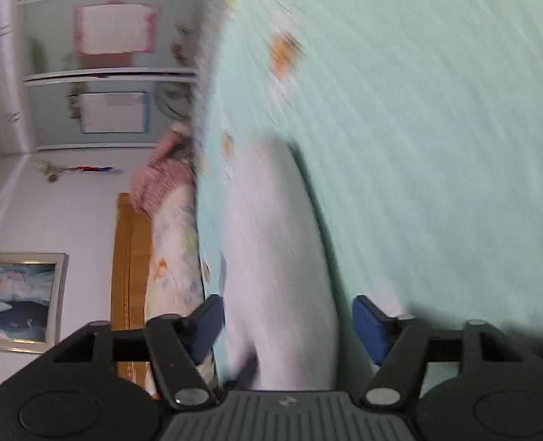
<question>At what distance from the camera does point (149, 249) appear, in mm? Answer in JSON.</question>
<answer>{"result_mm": 1939}</answer>
<question>How far from the camera would you say point (208, 88) is, in mm? Answer in JSON.</question>
<answer>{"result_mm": 1075}</answer>
<question>What distance separates point (216, 184) from the camera, in mm? Answer in JSON.</question>
<answer>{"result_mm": 840}</answer>
<question>I need the actual distance from point (216, 184) to point (335, 251), not the on-screen one. [mm] Answer in JSON.</question>
<answer>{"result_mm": 653}</answer>
<question>How far is point (394, 310) from me, looking through this camera, in mm? Answer in JSON.</question>
<answer>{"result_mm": 162}</answer>
<question>Please tell me whether point (335, 251) or point (404, 226) is farther from the camera. Answer in JSON.</question>
<answer>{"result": "point (335, 251)"}</answer>
